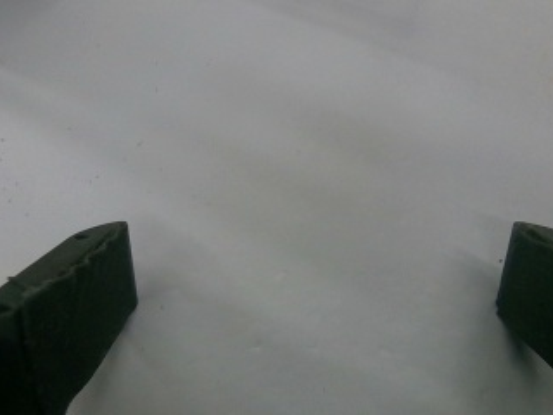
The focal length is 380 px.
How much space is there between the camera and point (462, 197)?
112 mm

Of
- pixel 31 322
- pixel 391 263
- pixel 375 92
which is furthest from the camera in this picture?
pixel 375 92

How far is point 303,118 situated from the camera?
0.126 metres

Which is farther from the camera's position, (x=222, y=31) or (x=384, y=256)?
(x=222, y=31)

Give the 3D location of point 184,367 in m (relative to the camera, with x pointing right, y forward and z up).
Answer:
(-0.023, 0.092, -0.039)

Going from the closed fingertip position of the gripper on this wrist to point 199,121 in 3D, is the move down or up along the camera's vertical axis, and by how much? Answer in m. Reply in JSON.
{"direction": "up", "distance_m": 0.035}

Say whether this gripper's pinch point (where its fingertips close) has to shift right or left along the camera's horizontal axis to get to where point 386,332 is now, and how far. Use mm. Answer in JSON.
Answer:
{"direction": "right", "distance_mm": 18}

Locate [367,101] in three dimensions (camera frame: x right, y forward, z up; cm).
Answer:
(3.1, 12.9, 3.7)

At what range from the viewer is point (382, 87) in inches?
5.19

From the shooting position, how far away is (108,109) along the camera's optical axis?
0.129 m

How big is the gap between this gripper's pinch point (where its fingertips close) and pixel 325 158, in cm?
2.4

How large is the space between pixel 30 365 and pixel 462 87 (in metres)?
0.143

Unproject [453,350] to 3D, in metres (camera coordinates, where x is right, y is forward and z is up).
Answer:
(0.044, 0.093, -0.036)

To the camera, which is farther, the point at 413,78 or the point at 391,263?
the point at 413,78

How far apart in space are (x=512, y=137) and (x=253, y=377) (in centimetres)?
10.9

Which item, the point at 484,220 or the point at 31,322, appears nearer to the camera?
the point at 31,322

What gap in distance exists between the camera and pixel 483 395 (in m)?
0.089

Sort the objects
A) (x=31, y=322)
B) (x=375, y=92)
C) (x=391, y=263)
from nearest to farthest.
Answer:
(x=31, y=322) → (x=391, y=263) → (x=375, y=92)

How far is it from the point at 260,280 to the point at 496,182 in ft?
0.256

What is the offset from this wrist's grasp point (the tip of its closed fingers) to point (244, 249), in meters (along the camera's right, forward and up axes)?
(-0.019, -0.007, -0.005)

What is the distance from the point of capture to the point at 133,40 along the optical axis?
14.4cm

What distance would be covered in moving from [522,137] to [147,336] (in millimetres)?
129

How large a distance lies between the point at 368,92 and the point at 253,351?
0.305 ft

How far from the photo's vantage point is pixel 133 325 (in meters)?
0.097

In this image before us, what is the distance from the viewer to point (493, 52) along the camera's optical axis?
0.139 m

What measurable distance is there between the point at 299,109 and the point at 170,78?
49mm

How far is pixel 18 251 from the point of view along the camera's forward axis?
107 millimetres
